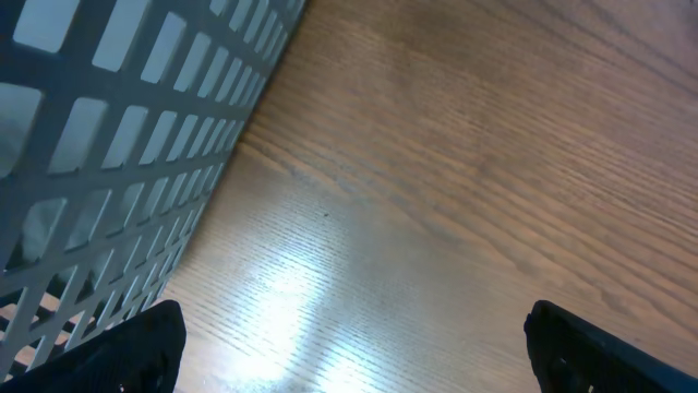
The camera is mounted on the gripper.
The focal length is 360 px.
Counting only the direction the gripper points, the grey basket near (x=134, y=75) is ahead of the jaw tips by six centimetres.
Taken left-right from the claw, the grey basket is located eight centimetres to the left.
